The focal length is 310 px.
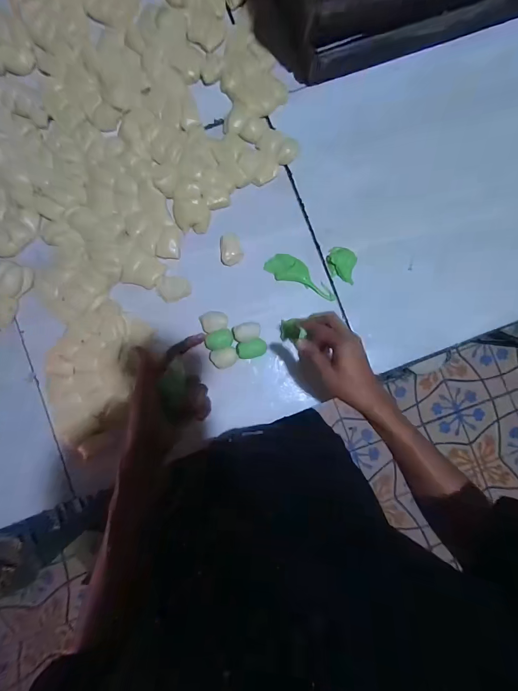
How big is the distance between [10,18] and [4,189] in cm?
28.1

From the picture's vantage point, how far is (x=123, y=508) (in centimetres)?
34.8

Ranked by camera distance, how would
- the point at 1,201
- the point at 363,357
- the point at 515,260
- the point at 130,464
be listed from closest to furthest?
1. the point at 130,464
2. the point at 363,357
3. the point at 1,201
4. the point at 515,260

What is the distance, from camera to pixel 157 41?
499 millimetres

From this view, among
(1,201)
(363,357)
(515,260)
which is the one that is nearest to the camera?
(363,357)

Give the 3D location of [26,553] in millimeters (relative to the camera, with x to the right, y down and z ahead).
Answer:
(-473, 423, 630)

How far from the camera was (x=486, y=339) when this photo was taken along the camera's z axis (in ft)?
4.446

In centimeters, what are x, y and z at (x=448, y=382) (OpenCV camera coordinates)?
(85.1, 16.7, 138.9)

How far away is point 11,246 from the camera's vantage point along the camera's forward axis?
48.9 cm

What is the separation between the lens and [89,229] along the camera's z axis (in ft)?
1.592

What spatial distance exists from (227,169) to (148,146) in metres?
0.131

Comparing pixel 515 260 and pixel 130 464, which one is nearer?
pixel 130 464

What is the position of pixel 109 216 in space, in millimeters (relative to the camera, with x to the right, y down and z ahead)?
(-236, -203, 489)

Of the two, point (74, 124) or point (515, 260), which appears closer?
point (74, 124)

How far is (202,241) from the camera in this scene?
0.502 metres

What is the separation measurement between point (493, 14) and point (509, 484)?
163.2 centimetres

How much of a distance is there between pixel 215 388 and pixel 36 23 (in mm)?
654

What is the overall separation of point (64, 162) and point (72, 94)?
0.112 metres

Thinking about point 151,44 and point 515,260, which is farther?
point 515,260

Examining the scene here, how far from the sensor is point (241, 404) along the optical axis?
1.635ft

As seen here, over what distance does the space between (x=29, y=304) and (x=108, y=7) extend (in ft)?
1.649

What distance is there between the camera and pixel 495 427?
4.511 feet

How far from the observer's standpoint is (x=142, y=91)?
1.638ft
